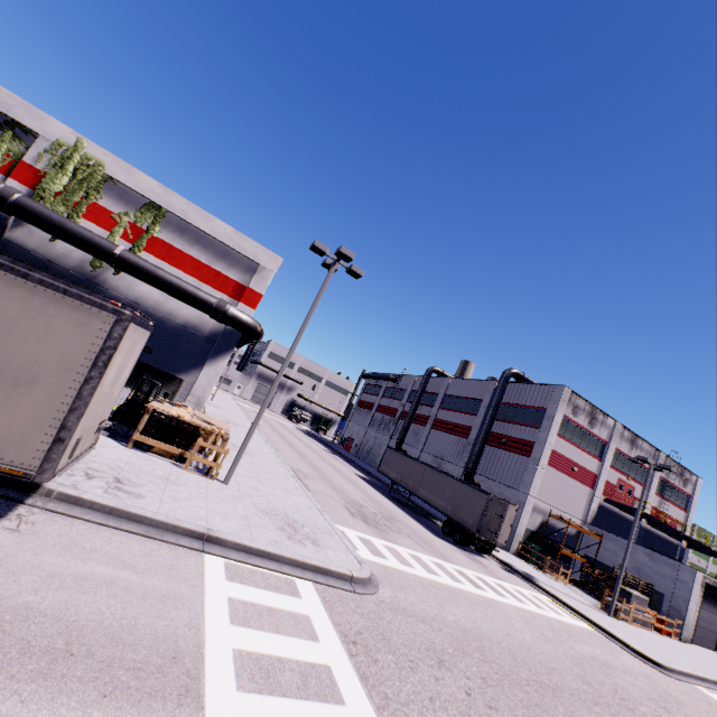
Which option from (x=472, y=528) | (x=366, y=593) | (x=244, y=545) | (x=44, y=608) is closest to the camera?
(x=44, y=608)

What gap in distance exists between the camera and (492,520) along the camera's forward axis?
23141 millimetres

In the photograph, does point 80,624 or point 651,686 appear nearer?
point 80,624

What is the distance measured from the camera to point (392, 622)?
9.20 m

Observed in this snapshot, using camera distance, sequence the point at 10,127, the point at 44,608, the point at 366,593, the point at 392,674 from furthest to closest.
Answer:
the point at 10,127 → the point at 366,593 → the point at 392,674 → the point at 44,608

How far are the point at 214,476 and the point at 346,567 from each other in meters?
5.75

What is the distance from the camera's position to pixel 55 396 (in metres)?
5.28

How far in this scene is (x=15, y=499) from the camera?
7.03 m

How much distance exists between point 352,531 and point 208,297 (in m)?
13.2

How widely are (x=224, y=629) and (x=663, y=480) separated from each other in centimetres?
4746

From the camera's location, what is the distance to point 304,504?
1535 cm

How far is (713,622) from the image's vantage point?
2703 centimetres

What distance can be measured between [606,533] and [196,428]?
34798mm

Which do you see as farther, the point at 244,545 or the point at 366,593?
the point at 366,593

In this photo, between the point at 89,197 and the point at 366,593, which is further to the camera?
the point at 89,197

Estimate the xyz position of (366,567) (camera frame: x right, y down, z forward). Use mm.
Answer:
(265, 6598, 11320)

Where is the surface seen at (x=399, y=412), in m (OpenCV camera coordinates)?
(6.04, 8.02, 52.94)

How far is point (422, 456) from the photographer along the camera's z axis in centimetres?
4400

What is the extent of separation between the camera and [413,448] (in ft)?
152

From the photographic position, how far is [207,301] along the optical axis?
18062 mm

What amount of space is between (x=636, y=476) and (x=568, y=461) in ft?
34.6

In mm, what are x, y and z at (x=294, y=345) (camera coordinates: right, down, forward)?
(-2552, -510, 14203)

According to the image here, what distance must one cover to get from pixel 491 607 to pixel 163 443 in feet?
45.7
